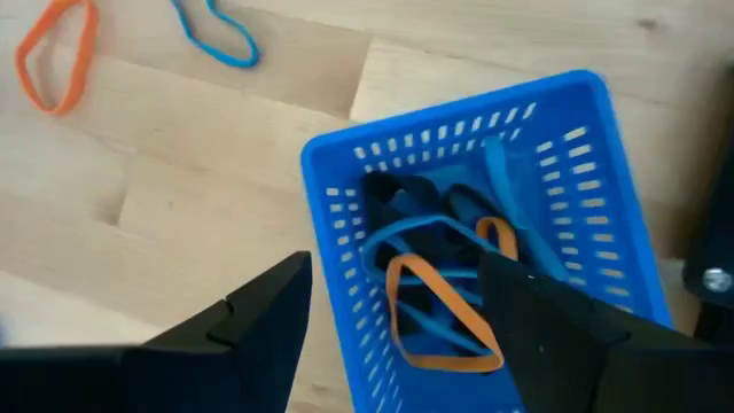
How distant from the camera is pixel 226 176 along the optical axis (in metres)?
0.209

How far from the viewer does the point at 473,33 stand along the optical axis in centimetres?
19.3

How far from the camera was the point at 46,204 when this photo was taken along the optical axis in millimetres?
223

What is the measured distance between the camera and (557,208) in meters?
0.173

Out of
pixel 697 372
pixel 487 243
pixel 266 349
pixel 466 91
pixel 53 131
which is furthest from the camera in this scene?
pixel 53 131

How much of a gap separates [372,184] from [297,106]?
65 millimetres

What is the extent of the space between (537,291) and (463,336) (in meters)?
0.094

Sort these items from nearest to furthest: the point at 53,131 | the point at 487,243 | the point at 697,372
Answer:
the point at 697,372, the point at 487,243, the point at 53,131

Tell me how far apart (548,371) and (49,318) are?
271 millimetres

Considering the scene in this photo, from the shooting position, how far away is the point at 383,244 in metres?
0.168

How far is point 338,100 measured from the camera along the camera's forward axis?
201 millimetres

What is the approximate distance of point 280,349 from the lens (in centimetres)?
7.6

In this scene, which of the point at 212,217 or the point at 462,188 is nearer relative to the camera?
the point at 462,188

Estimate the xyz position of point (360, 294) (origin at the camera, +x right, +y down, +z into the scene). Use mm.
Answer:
(-2, 38, 160)

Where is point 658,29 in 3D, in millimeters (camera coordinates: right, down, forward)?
(144, -86, 181)

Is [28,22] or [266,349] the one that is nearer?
[266,349]

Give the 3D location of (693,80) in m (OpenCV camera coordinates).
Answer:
(0.159, -0.060, 0.179)

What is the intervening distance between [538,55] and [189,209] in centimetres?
20.5

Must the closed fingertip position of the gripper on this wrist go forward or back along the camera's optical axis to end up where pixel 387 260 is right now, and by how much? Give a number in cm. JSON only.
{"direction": "forward", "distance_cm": 6.2}

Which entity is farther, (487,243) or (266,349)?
(487,243)

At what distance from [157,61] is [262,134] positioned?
7.9cm

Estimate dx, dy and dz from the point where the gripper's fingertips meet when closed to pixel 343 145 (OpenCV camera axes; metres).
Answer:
(-0.019, -0.042, 0.037)

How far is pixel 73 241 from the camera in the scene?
22.0 centimetres

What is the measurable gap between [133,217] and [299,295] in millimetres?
175

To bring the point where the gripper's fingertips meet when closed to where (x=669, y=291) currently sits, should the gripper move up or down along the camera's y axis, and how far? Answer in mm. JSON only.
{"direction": "down", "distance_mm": 23}

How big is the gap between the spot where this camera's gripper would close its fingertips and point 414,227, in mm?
56

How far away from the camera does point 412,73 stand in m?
0.197
